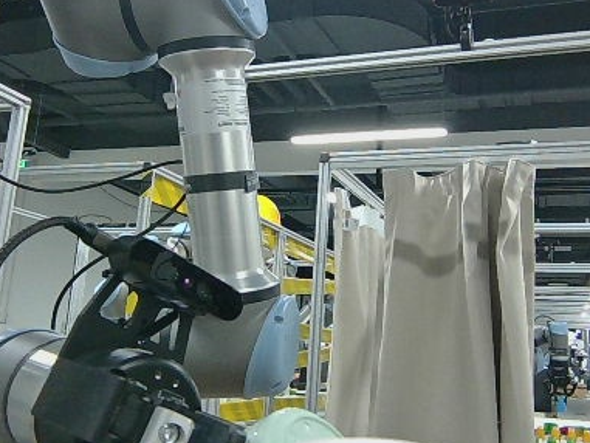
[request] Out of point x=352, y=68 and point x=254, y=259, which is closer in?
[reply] Point x=254, y=259.
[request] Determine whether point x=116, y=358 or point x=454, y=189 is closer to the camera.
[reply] Point x=116, y=358.
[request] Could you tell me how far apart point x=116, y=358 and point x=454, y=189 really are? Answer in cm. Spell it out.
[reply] One hundred seventy-three centimetres.
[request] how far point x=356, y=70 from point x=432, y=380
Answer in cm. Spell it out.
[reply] Ninety centimetres.
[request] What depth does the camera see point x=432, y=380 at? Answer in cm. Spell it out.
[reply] One hundred ninety-six centimetres.
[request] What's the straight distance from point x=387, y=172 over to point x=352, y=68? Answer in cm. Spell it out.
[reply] Sixty-four centimetres.
